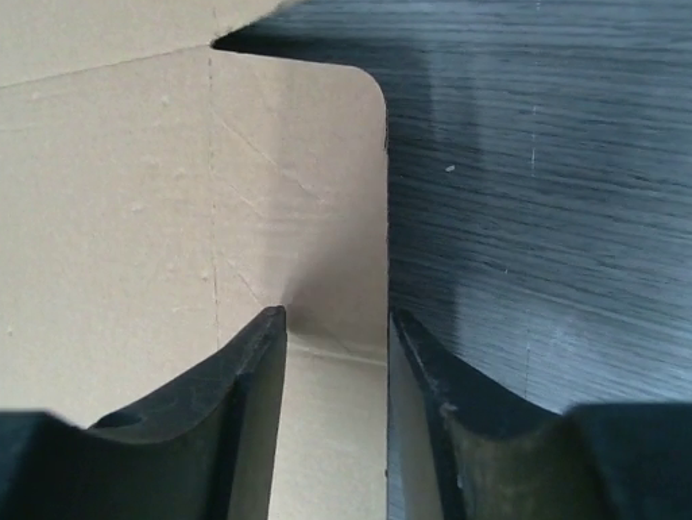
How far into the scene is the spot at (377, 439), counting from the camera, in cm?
15.4 cm
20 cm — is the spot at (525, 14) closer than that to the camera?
Yes
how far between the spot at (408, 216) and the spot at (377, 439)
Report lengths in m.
0.066 m
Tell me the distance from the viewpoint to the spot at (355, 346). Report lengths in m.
0.151 m
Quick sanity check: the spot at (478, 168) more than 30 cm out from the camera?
No
